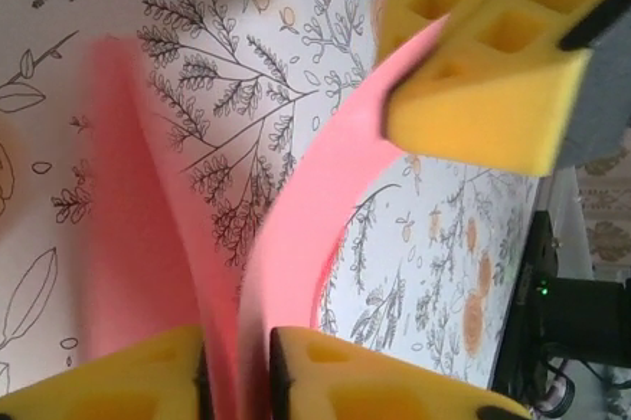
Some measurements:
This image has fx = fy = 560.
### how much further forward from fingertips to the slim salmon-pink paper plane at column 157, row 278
around 4.9 centimetres

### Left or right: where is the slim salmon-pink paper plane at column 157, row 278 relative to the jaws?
left

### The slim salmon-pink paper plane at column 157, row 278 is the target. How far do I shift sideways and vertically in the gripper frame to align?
2.2 centimetres to the left and 2.5 centimetres down

